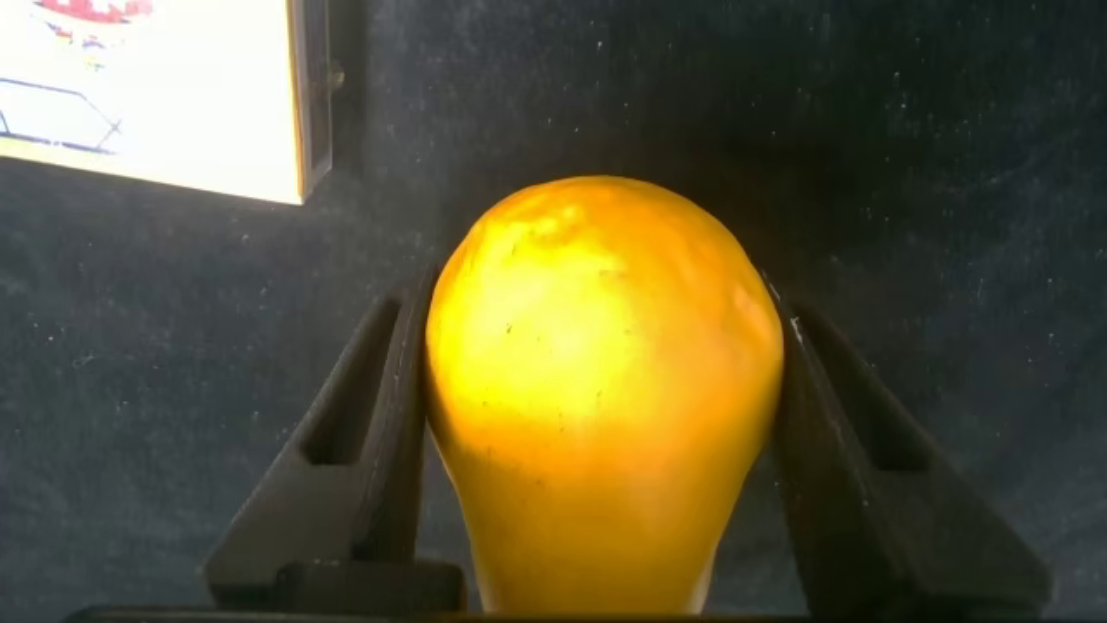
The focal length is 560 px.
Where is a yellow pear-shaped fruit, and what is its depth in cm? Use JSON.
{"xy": [606, 343], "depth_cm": 8.5}
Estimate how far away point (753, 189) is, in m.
0.117
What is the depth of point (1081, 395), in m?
0.149
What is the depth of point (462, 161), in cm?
11.3
